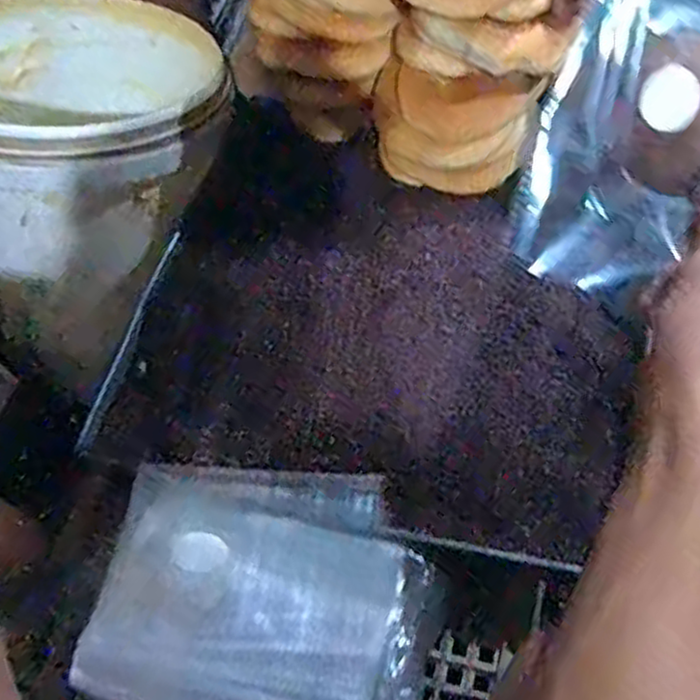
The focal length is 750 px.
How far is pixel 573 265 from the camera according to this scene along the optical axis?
658 millimetres

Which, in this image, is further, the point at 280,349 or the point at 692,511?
the point at 280,349

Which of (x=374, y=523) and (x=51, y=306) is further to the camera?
(x=51, y=306)

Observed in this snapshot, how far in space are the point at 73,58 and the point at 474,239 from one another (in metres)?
0.548

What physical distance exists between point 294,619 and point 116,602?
0.133 meters

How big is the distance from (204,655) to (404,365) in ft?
0.899

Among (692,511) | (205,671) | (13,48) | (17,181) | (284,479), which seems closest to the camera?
(692,511)

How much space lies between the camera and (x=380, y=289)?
68.6 cm

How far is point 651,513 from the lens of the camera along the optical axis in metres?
0.343

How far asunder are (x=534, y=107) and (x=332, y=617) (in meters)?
0.460

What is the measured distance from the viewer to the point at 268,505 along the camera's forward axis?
617mm

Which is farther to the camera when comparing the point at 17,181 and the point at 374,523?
the point at 17,181

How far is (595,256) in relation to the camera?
651 mm

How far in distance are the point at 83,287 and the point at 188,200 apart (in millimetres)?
134

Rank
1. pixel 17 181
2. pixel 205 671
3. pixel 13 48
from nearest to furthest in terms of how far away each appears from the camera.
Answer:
pixel 205 671 → pixel 17 181 → pixel 13 48

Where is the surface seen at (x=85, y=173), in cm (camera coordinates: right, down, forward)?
(-23.6, -15.9, 70.0)

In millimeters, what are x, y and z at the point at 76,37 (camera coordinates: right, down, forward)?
(-311, -359, 890)

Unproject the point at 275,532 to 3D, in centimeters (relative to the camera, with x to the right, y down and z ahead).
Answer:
(-5.7, 14.4, 60.6)

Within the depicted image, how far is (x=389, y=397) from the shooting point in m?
0.650

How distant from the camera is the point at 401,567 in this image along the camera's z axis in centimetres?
59.0

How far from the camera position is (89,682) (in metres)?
0.560

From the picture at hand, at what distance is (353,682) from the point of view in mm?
541

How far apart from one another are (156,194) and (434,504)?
0.399m
